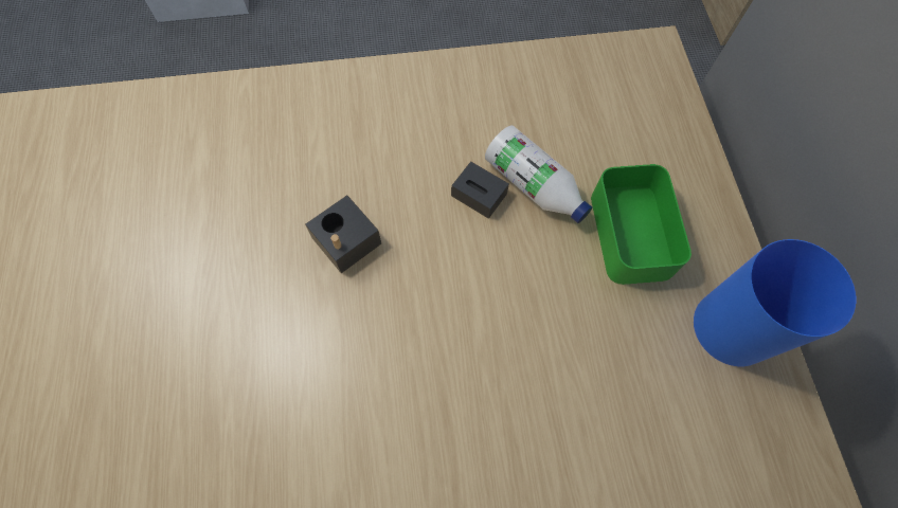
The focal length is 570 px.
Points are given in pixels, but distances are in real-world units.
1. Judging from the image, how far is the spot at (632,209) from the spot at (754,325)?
around 25.5 cm
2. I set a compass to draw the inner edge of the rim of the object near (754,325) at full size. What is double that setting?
around 10.9 cm
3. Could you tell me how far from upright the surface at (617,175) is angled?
around 0 deg
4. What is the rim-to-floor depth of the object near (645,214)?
around 5.6 cm
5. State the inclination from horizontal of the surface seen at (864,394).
around 90 deg
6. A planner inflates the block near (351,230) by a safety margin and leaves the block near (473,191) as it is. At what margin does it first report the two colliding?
around 12.4 cm
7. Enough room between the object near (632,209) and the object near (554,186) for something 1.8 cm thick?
no
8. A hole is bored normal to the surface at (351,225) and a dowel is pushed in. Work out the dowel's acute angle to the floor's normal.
around 0 deg
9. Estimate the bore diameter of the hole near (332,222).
around 3.0 cm
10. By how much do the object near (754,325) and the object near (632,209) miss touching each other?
around 4.7 cm
